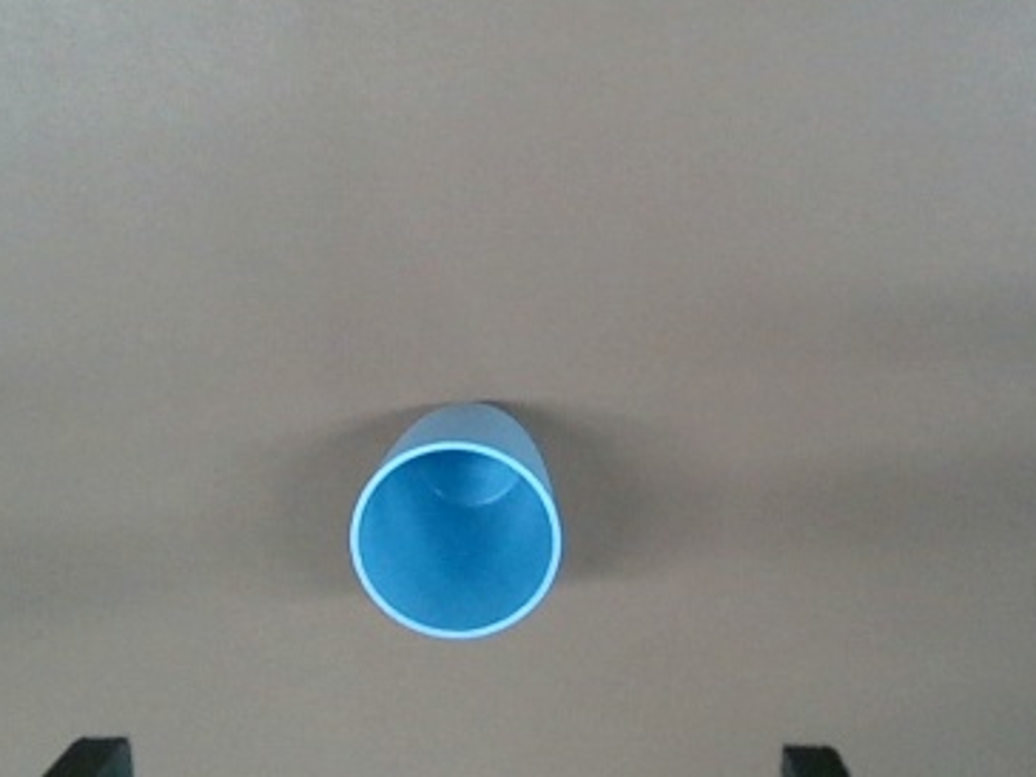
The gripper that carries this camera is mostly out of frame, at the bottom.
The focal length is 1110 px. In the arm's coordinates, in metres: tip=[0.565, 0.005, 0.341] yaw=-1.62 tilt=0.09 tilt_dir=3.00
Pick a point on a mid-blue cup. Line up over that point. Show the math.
Mid-blue cup: pixel (453, 530)
Spot straight below the gripper: (514, 348)
Offset right in the image: about -0.028 m
Offset up in the image: about -0.077 m
Image right, in the arm's axes = (cos(yaw), sin(yaw)) = (cos(-1.62), sin(-1.62)) = (-0.049, -0.999)
Image up, in the arm's axes = (-sin(yaw), cos(yaw)) = (0.999, -0.049)
Move = offset right * image right + offset up * image up = -0.028 * (-0.049, -0.999) + (-0.077) * (0.999, -0.049) = (-0.076, 0.032) m
Target = tip + move = (0.565, 0.005) + (-0.076, 0.032) = (0.489, 0.037) m
Distance to move = sqrt((-0.076)^2 + 0.032^2) = 0.082 m
Lined up before moving (within 0.02 m)? 0.082 >= 0.02, so no
